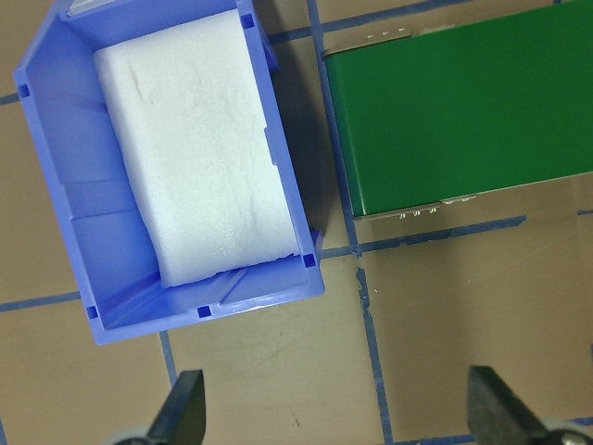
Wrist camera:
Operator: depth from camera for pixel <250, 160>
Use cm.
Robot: Roughly 44.1 cm.
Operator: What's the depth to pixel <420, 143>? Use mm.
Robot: Approximately 387 mm.
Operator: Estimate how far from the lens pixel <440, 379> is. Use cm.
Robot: Pixel <440, 379> sits about 48.7 cm away.
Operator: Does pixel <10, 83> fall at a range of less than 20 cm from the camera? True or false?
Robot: False
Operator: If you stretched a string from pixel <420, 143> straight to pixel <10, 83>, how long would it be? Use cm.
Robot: 45.7 cm or so.
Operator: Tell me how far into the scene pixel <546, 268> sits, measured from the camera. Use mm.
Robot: 463 mm or so.
